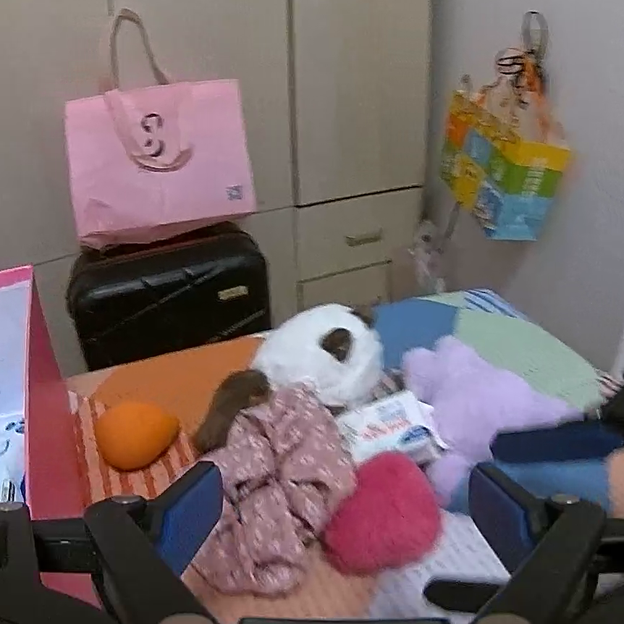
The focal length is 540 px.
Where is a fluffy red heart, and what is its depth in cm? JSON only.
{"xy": [382, 522], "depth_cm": 24.9}
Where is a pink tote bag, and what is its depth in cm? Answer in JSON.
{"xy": [158, 160], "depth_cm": 84.5}
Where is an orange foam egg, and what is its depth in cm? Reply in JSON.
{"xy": [136, 435], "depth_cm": 30.1}
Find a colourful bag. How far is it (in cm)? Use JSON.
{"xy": [509, 182], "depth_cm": 85.6}
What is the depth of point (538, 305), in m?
1.033
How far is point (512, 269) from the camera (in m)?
1.081
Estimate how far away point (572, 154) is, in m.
0.841
